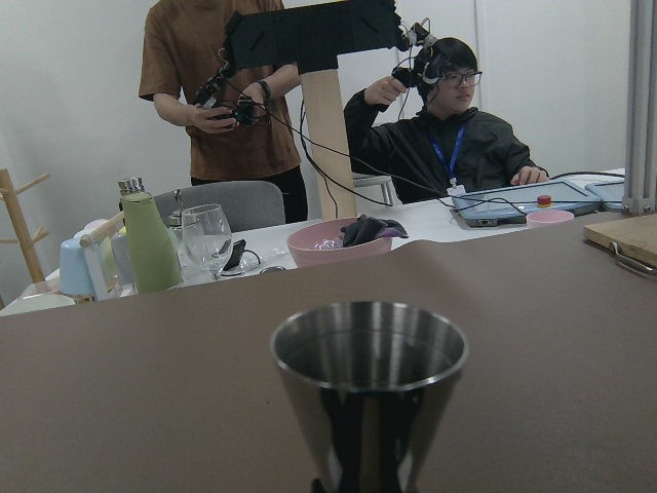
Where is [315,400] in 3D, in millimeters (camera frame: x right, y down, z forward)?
(-3, 39, 124)

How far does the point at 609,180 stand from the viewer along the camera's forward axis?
1.241 meters

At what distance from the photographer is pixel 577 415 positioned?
330mm

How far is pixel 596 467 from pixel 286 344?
24.8cm

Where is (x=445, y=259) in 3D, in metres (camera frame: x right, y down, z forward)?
(0.156, 0.014, 0.645)

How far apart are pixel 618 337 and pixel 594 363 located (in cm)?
4.8

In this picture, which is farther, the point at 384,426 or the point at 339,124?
the point at 339,124

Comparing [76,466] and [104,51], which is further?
[104,51]

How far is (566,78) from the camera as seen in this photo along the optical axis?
103.64 inches

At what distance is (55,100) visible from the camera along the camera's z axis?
2341 mm

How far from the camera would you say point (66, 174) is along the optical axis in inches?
96.66

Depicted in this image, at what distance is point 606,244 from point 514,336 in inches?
9.88

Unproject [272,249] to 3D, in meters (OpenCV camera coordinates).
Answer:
(-0.138, -0.001, 1.164)

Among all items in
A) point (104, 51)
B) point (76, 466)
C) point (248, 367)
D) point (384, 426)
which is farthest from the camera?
point (104, 51)

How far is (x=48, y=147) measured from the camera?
2405 millimetres

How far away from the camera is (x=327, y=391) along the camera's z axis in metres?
0.121

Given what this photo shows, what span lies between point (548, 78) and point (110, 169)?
2.405 m

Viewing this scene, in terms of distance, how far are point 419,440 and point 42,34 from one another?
2.749 m

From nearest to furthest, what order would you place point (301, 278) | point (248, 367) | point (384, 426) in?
point (384, 426), point (248, 367), point (301, 278)

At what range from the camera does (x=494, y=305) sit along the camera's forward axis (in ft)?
1.645

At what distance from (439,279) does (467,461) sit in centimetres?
30.0

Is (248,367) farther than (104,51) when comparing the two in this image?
No

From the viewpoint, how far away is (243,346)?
0.495 meters
